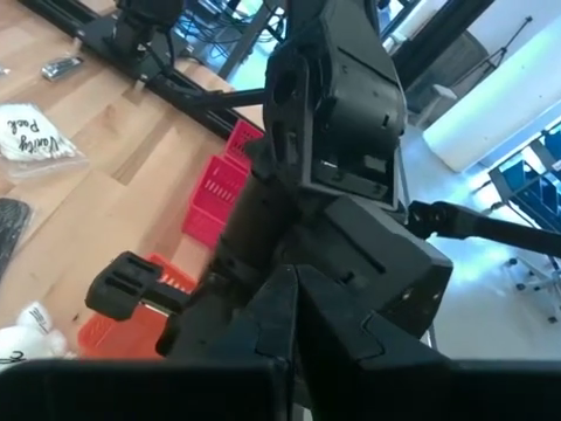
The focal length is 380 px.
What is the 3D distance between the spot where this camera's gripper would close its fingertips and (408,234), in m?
0.080

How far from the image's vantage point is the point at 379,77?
206 mm

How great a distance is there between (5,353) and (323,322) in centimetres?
29.3

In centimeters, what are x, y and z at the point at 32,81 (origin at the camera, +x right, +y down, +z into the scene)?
(-31.9, -16.6, 47.1)

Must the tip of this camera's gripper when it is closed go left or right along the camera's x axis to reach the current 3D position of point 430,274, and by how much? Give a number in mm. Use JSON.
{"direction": "right", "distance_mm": 54}

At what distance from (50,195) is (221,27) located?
252.2cm

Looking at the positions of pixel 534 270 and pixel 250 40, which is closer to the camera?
pixel 250 40

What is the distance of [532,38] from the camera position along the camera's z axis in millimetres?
3909

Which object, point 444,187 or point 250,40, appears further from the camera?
point 444,187

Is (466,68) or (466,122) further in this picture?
(466,122)

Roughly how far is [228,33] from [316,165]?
2.709m

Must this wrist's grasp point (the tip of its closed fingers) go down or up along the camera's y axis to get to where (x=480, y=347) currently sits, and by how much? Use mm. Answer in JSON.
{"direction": "down", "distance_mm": 864}

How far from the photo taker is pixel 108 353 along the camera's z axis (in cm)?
33.1

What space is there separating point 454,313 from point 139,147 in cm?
254.3

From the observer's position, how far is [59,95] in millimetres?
485

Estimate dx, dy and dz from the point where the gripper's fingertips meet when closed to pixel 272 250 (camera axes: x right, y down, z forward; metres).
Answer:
(-0.010, 0.002, 0.098)

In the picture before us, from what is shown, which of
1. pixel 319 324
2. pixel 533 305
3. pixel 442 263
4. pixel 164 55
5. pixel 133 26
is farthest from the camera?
pixel 533 305

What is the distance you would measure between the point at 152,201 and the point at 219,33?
241.5 cm

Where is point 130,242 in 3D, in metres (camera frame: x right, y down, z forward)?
(-0.169, 0.036, 0.418)

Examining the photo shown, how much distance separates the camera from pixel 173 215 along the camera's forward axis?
479 millimetres

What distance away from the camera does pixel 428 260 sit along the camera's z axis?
15.3cm

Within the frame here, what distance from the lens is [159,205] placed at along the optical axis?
0.477 m

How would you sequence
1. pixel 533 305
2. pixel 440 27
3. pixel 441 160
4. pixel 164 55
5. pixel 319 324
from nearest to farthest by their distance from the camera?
pixel 319 324, pixel 440 27, pixel 164 55, pixel 533 305, pixel 441 160

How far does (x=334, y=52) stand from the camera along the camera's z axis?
0.615 ft

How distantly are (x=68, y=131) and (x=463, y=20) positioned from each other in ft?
1.715

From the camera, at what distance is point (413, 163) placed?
3.938 meters

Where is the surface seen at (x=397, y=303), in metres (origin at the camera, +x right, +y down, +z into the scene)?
(0.047, 0.037, 0.153)
